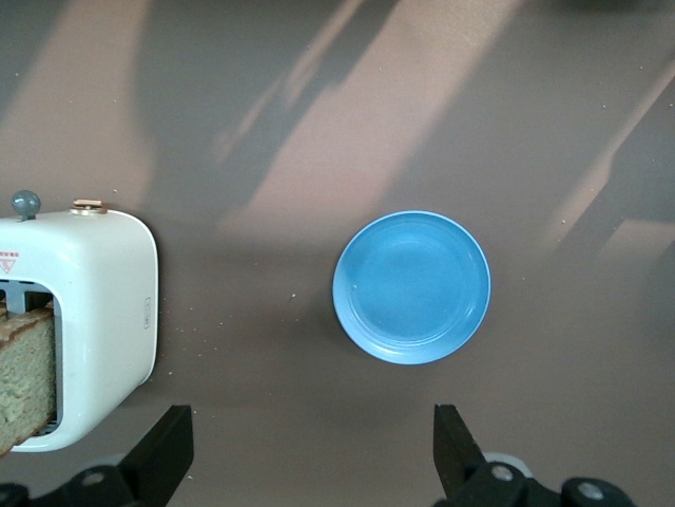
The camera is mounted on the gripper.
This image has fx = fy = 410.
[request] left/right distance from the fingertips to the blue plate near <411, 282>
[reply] 10.2 centimetres to the right
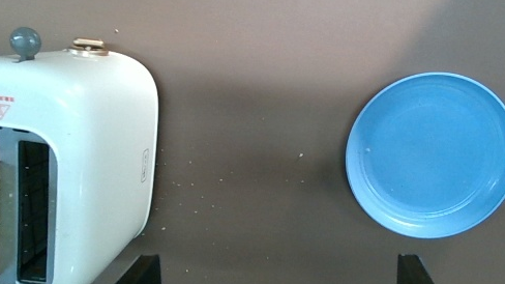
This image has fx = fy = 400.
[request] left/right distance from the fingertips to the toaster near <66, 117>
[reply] 17.8 centimetres to the left
